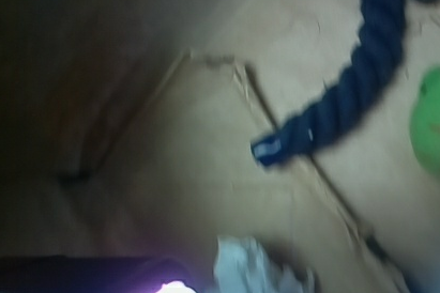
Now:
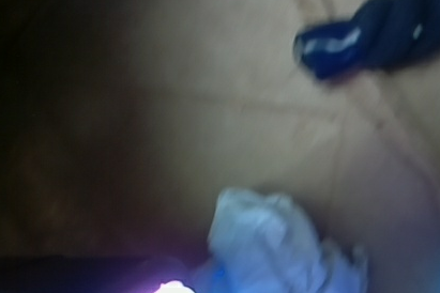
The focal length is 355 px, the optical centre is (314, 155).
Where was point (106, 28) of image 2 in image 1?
[154, 149]
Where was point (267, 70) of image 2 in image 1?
[244, 164]
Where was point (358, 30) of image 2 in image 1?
[278, 139]
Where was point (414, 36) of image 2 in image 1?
[312, 137]
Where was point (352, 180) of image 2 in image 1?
[301, 227]
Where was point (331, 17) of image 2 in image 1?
[276, 127]
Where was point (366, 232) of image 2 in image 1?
[313, 260]
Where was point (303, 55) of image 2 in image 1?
[254, 156]
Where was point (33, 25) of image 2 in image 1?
[113, 152]
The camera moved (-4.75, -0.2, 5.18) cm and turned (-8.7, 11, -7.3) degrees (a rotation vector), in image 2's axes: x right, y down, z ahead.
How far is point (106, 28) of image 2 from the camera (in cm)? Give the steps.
In image 1: (154, 149)
Lens distortion: too large to triangulate
Depth ≈ 10.4 cm
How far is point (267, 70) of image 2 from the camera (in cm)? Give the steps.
In image 1: (244, 164)
Lens distortion: small
With the camera's turn undone = (244, 164) rotated by (8.7, -11, 7.3) degrees = (171, 95)
Disparity in x = 171 - 267 = -96 px
Pixels from centre = 171 - 314 = -143 px
Depth = (focal length · move right - pixels from centre · move ahead) / disparity = (355 · (-4.75) - (-143) · 5.18) / (-96) = (-1686.25 - (-740.74)) / (-96) = -945.51 / (-96) = 9.8 cm
